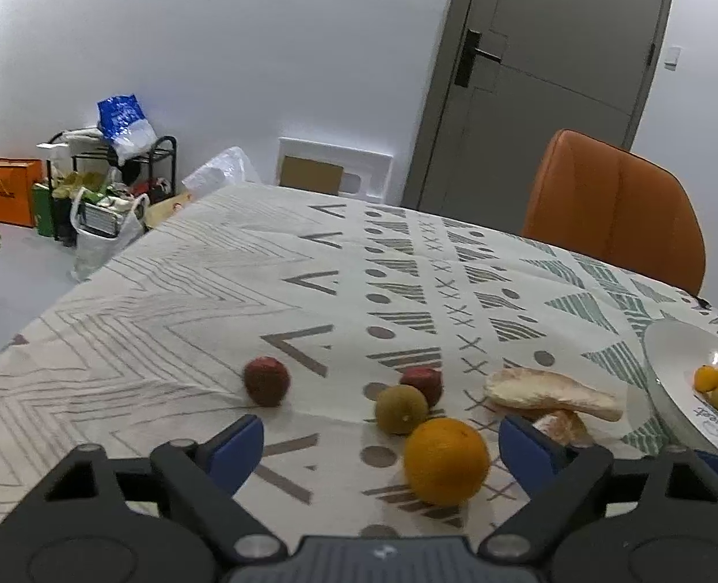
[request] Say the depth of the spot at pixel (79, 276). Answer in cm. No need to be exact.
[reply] 147 cm
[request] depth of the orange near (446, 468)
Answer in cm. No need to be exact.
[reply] 17 cm
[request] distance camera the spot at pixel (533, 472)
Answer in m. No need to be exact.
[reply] 0.11 m
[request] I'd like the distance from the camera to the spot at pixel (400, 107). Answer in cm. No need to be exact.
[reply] 156 cm
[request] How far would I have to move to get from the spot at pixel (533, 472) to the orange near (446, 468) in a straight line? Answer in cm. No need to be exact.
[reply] 7 cm
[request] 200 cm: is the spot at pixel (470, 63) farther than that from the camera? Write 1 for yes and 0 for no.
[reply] 0
